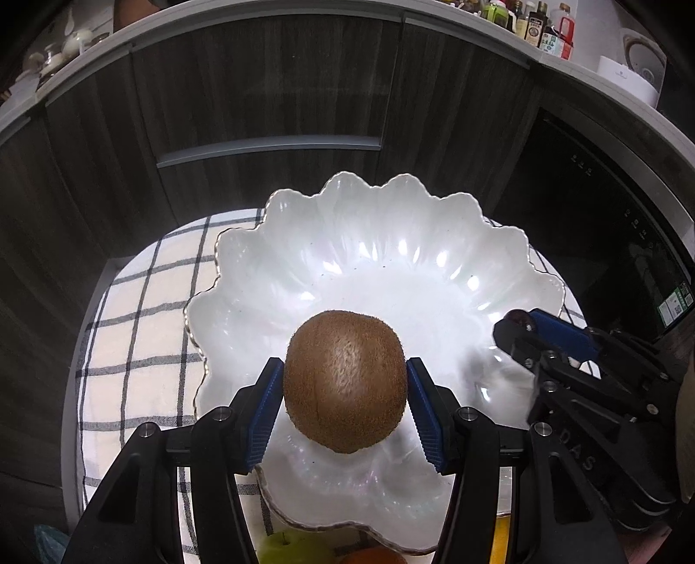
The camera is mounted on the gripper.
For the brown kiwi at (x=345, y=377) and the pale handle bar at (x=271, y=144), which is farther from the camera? the pale handle bar
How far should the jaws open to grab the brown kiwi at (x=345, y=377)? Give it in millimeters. 51 millimeters
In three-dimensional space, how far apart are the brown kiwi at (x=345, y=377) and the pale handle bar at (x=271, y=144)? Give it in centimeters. 62.8 centimeters
